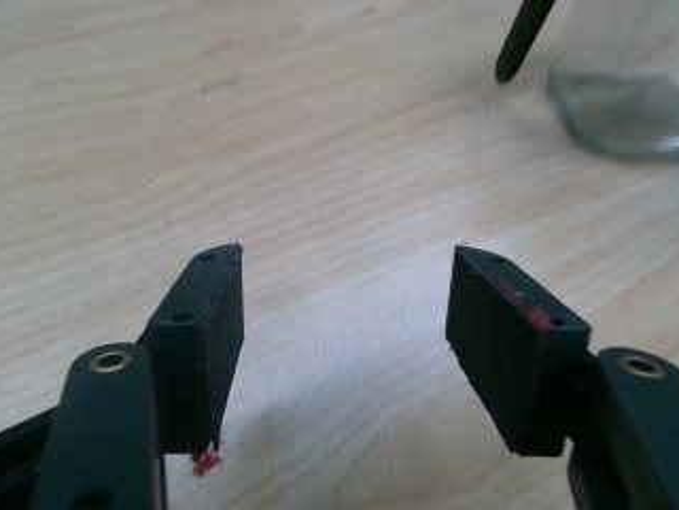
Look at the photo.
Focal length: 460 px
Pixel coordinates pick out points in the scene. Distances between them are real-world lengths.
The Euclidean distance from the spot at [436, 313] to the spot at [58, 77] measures twenty-one centimetres.
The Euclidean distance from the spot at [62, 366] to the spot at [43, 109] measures fourteen centimetres.
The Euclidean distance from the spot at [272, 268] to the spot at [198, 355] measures eight centimetres.
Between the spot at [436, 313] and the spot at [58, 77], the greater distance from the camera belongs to the spot at [58, 77].
